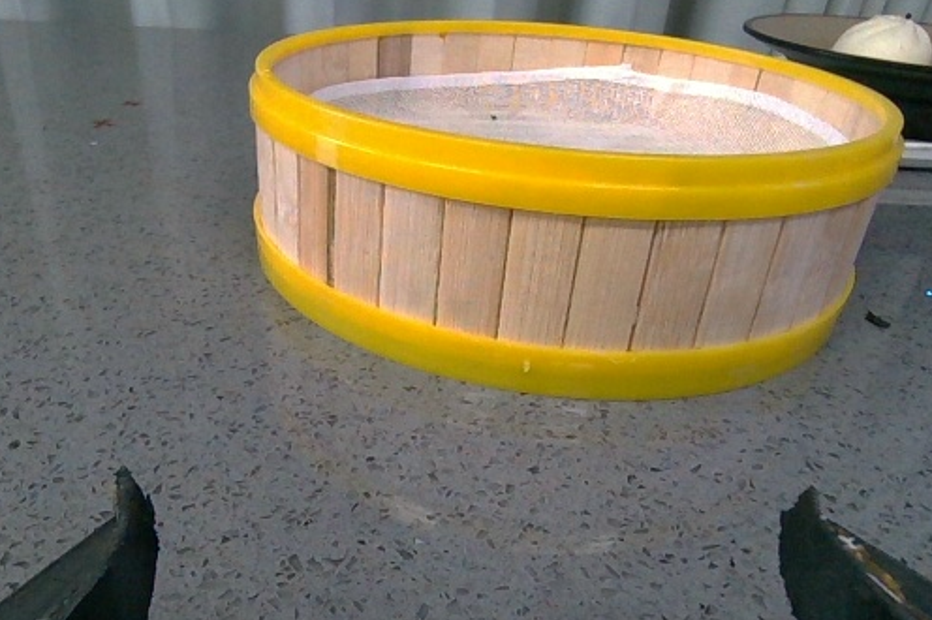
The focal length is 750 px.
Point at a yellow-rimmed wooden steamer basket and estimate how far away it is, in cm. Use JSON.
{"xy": [517, 265], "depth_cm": 19.5}
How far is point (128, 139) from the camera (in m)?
0.409
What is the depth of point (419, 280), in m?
0.207
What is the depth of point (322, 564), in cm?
15.6
